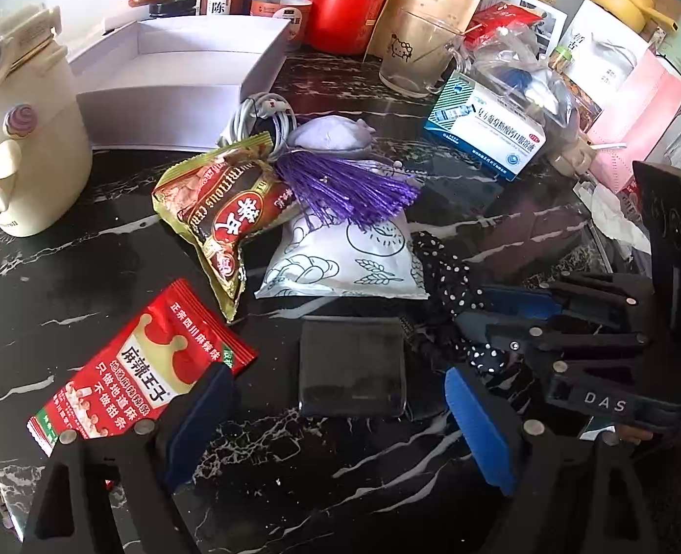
So how far away from us is pixel (448,167) in this picture? Give it in centimetres. No need to be exact. Answer: 30 centimetres.
I want to know how far pixel (285,71) is from the camera. Give it in centimetres. No need to be exact. Answer: 33 centimetres.
Depth ordering question: pixel (341,240) in front of pixel (491,69) relative to the camera? Answer yes or no. Answer: Yes.
